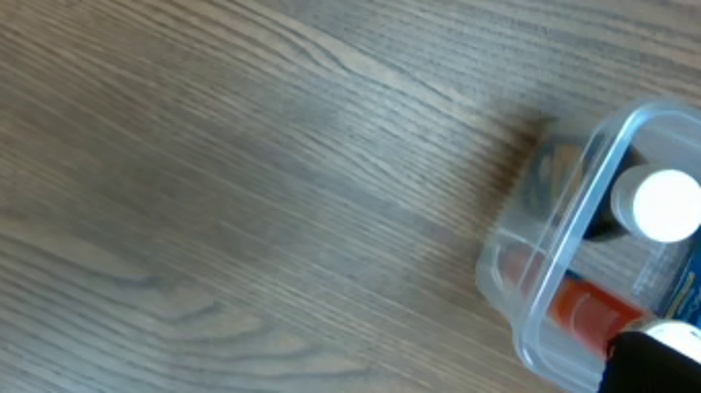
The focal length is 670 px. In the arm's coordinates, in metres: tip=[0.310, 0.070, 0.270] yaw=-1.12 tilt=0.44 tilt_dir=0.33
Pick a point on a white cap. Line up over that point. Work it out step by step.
White cap: at (658, 199)
Where the gripper would land: (252, 173)
Gap right in the image ≈ 0.161 m
Gap up in the image ≈ 0.001 m
Image right, in the arm's axes = (cos(yaw), sin(yaw)) = (cos(-1.12), sin(-1.12)) = (0.436, -0.900)
Image up, in the arm's axes = (-sin(yaw), cos(yaw)) = (0.900, 0.436)
Move = gap right × image right + gap up × image up = 0.161 × (0.436, -0.900) + 0.001 × (0.900, 0.436) = (0.071, -0.144) m
New position = tip + move = (0.310, 0.070) + (0.071, -0.144) = (0.381, -0.074) m
Length of the move = √(0.071² + (-0.144)²) = 0.161 m
Lined up already (within 0.02 m)? 0.161 ≥ 0.02, so no
